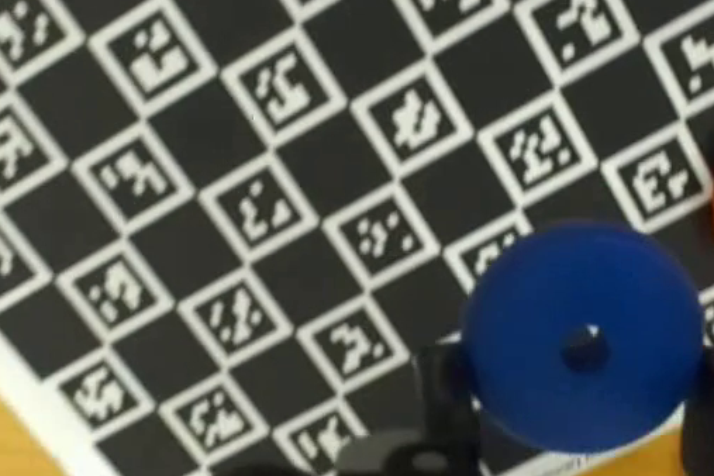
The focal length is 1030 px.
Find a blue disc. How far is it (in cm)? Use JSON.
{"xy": [583, 295], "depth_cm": 16.1}
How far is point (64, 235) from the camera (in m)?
0.237
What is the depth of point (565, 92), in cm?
22.3
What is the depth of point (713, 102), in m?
0.223
